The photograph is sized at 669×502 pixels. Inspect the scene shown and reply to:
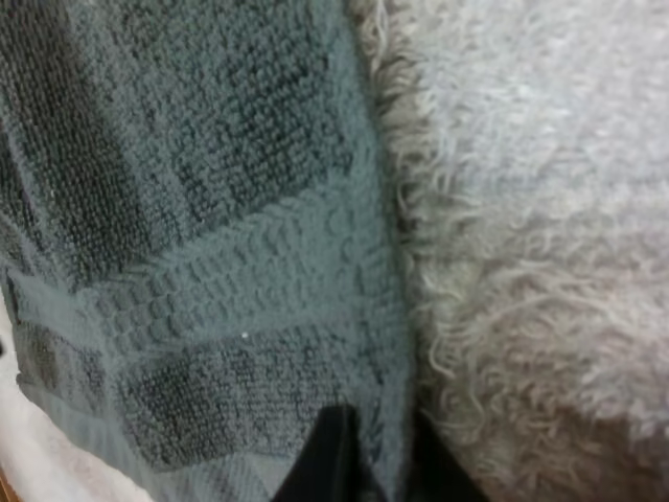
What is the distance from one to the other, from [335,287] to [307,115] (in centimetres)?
2.8

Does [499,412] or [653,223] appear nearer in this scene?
[653,223]

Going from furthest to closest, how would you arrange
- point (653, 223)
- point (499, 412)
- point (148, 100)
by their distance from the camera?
point (148, 100) → point (499, 412) → point (653, 223)

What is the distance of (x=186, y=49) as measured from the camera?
0.111 meters

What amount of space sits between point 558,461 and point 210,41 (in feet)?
0.279

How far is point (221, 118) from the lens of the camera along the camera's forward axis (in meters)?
0.110

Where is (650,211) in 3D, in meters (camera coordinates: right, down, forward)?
(0.035, -0.006, 0.073)

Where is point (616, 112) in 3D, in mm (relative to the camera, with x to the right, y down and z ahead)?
(31, -17, 73)

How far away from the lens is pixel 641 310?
0.254ft

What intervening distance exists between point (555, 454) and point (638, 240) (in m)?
0.035

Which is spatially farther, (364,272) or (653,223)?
(364,272)

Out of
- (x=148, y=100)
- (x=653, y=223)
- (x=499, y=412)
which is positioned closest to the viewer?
(x=653, y=223)

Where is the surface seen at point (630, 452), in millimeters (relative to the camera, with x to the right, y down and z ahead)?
(38, 25, 85)

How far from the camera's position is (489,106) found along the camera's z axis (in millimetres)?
84

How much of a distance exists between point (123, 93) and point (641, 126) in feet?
0.319

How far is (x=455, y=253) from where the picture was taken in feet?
0.309

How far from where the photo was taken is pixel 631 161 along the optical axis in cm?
7.3

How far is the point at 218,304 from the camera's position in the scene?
129 mm

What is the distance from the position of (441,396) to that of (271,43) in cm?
6.0

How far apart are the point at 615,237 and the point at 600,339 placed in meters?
0.014

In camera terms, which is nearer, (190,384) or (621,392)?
(621,392)

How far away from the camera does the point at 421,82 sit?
8.9 cm

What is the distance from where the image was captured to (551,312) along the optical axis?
86 millimetres
